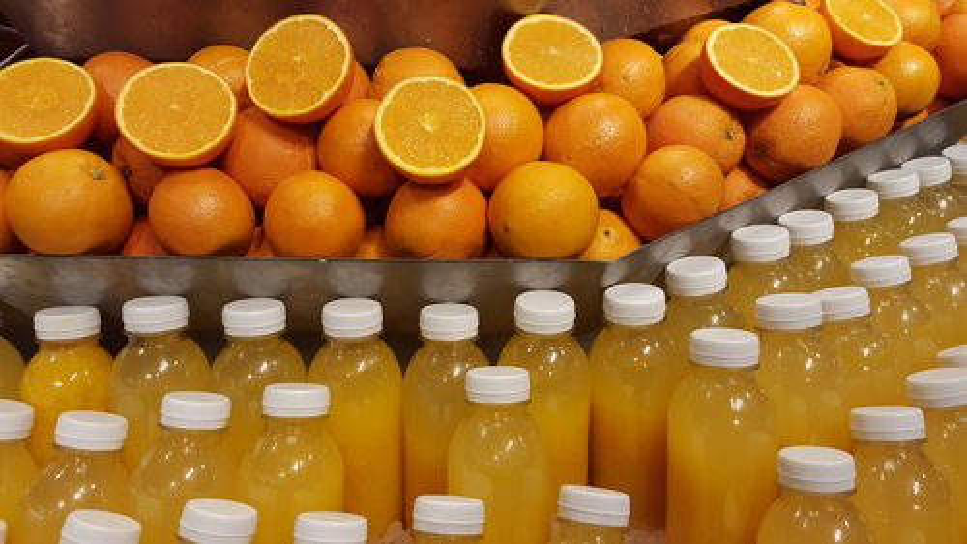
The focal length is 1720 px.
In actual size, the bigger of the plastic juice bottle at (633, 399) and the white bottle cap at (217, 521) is the plastic juice bottle.
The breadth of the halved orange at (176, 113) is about 7 centimeters.
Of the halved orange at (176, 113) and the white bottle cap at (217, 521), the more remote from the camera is the halved orange.
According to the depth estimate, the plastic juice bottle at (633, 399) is 105 centimeters from the camera.
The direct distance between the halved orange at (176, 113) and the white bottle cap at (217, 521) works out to 39 centimeters.
